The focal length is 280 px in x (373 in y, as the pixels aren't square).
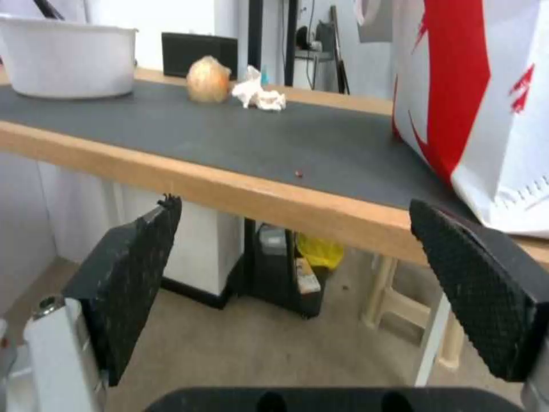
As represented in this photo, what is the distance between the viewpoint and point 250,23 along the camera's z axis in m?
1.073

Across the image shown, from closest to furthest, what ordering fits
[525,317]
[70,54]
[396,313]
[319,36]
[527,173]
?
1. [525,317]
2. [527,173]
3. [70,54]
4. [396,313]
5. [319,36]

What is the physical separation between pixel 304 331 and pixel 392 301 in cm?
38.2

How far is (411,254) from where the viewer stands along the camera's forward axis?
0.731 feet

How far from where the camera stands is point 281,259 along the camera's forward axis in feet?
4.623

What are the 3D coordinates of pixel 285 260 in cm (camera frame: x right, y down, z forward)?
(4.8, 21.6, 140.2)

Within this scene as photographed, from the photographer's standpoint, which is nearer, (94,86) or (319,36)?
(94,86)

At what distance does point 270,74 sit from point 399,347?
3.746 ft

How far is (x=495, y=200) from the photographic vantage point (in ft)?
0.691

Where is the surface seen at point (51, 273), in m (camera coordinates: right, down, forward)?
(-1.098, 0.261, 1.348)

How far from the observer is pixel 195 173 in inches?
11.27

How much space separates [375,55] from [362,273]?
200.8 centimetres

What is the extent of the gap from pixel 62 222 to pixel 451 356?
1812 mm

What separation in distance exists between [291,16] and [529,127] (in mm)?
1498

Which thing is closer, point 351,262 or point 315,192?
point 315,192

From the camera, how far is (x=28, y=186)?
1.290m

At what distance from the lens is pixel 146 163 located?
303mm

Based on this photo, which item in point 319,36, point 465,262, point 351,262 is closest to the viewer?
point 465,262

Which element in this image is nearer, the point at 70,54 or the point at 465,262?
the point at 465,262

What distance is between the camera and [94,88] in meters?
0.490

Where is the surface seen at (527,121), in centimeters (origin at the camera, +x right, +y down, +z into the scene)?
(17.6, -4.2, 19.4)

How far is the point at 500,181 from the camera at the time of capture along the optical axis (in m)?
0.206

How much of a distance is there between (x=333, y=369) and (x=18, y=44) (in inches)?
42.58
